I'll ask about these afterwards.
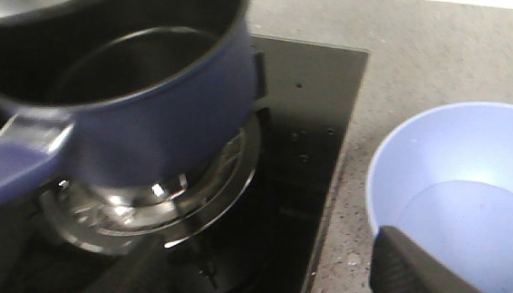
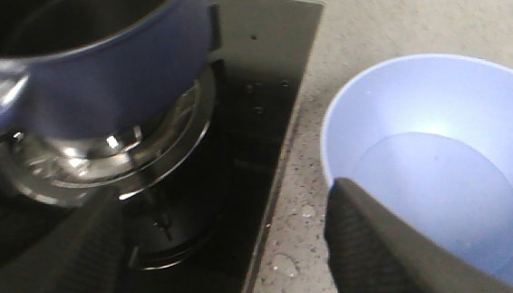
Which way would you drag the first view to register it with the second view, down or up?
Up.
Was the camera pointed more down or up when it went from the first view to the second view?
Down.
